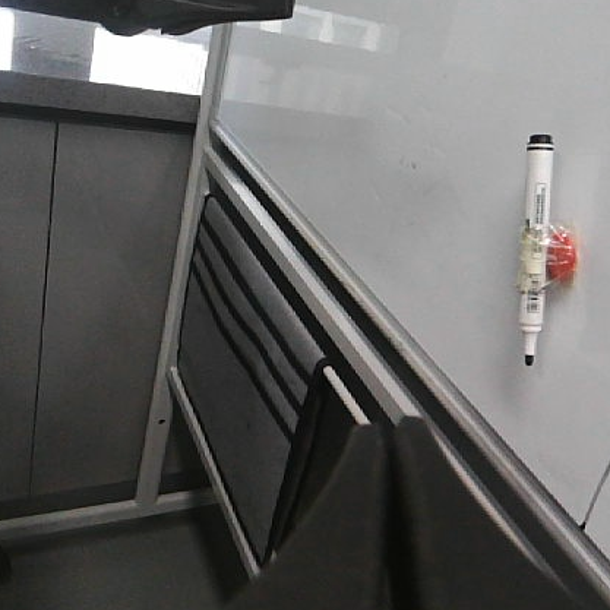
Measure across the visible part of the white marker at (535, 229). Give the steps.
Physical size ≈ 13.5 cm
Endpoints: (528, 365), (541, 135)
Size in the image = √((541 − 528)² + (365 − 135)²) = 230 px
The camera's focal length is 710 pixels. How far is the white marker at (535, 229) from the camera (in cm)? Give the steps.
Depth = focal length × physical size ÷ size in the image = 710 × 13.5 ÷ 230 = 41.7 cm
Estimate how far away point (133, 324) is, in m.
1.11
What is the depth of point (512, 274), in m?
0.46
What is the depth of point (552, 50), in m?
0.43
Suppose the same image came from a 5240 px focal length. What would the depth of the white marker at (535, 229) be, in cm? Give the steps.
Depth = focal length × physical size ÷ size in the image = 5240 × 13.5 ÷ 230 = 307.6 cm
